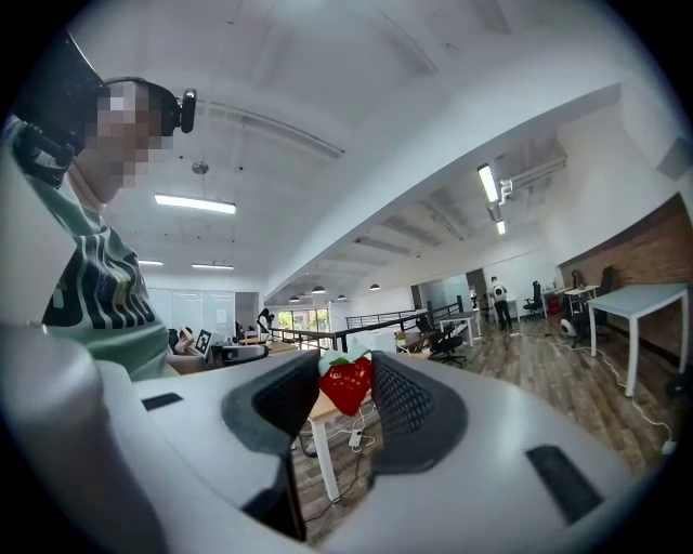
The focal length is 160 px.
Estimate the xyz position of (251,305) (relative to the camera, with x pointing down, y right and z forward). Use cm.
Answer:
(118.6, -359.4, 554.4)

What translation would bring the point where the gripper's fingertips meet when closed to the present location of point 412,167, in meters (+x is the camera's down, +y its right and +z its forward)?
(-0.962, 0.551, 1.086)

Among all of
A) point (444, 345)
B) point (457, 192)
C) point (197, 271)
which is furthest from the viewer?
point (197, 271)

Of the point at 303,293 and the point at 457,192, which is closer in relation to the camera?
the point at 457,192

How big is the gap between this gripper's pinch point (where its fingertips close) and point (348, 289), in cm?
789.6

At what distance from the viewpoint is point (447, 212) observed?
392.7cm

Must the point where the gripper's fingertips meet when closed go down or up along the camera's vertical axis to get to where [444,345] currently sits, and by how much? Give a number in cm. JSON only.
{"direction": "down", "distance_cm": 124.0}

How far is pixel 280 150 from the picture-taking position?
80.15 inches

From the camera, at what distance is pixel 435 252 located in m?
6.71

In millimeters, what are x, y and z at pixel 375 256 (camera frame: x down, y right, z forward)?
(-796, 1269, 7526)

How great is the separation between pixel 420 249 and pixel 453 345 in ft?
18.03

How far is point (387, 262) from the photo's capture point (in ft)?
27.61

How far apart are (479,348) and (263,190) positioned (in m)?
5.66

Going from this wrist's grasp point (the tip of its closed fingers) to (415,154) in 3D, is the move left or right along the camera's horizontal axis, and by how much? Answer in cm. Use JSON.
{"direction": "right", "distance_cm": 58.6}

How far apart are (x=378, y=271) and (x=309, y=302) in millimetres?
3675

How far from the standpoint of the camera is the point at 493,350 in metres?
2.54

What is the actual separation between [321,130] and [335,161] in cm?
53.2

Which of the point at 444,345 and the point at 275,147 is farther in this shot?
the point at 444,345

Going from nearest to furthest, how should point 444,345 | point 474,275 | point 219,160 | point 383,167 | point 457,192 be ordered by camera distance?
1. point 383,167
2. point 219,160
3. point 444,345
4. point 457,192
5. point 474,275

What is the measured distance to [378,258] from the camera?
7.67 metres

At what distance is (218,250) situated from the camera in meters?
4.66

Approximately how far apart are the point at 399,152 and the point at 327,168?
148.2 centimetres

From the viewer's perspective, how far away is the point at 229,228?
12.266ft

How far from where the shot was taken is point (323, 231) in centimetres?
234.6

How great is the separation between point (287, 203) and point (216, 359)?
11.962 feet

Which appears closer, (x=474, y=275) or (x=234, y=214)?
(x=234, y=214)

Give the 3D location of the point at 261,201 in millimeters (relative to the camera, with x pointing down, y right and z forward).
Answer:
(-1541, -1841, 3083)
